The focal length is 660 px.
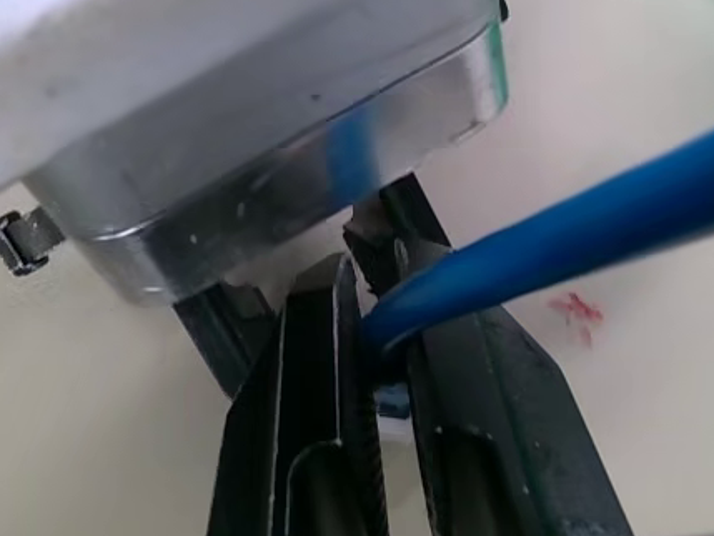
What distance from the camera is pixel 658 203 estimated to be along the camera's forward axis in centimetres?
5.1

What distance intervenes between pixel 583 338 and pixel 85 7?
0.137 meters

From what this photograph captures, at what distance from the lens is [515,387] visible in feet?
0.220

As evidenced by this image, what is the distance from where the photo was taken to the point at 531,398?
66 millimetres

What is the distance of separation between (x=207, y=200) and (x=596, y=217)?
3.7 cm

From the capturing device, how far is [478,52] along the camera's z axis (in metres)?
0.070

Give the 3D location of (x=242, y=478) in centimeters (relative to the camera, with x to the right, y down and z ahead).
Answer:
(-1.1, 2.0, 6.4)

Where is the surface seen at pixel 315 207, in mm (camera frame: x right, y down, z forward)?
(-5, -7, 73)

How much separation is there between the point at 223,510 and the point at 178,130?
3.6cm

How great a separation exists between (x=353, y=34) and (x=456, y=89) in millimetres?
16

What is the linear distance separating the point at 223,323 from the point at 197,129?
2.22 inches

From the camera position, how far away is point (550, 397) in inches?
2.65

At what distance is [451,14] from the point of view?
65 millimetres

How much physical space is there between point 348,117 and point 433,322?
23 millimetres

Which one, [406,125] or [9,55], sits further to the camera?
[406,125]

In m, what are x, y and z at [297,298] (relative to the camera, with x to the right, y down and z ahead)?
(-0.008, 0.004, 0.084)

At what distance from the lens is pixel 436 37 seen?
0.066 meters

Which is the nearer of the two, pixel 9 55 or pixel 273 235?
pixel 9 55

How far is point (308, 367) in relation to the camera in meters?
0.073

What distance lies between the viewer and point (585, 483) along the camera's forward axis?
61 mm
